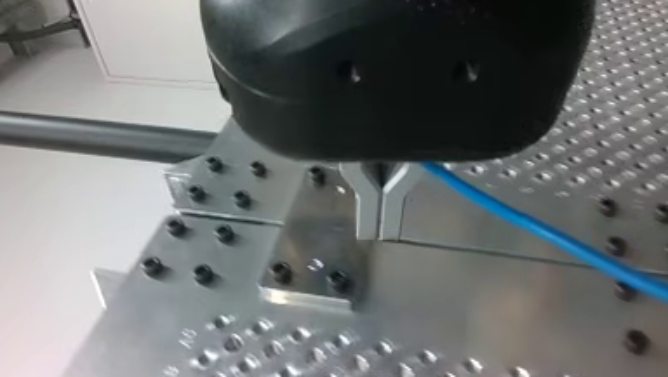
1. between the spot at pixel x=84, y=127 and the spot at pixel x=607, y=367 which is further from camera
The spot at pixel x=84, y=127.
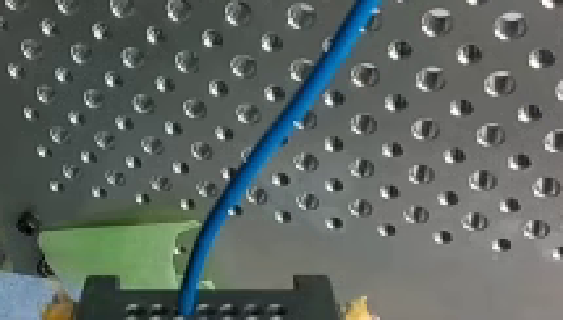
2. between the spot at pixel x=514, y=69 and the spot at pixel x=56, y=242 which is further from camera
The spot at pixel x=56, y=242.
